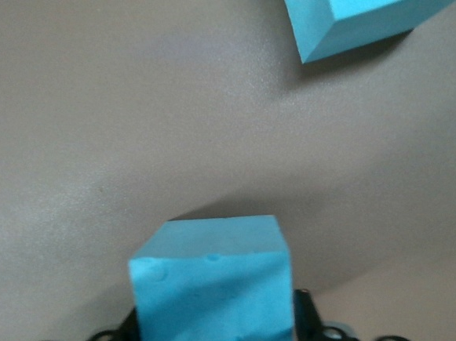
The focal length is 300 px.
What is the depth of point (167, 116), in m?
0.16
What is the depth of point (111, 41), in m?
0.16
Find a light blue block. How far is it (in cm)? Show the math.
Location: (211, 278)
Edges: (136, 303), (291, 294)
Span in the image = √((291 − 136)² + (303 − 294)²) = 155 px
True span ≈ 6.0 cm
Depth = focal length × true span / span in the image = 300 × 6.0 / 155 = 11.6 cm
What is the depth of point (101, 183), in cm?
17.0
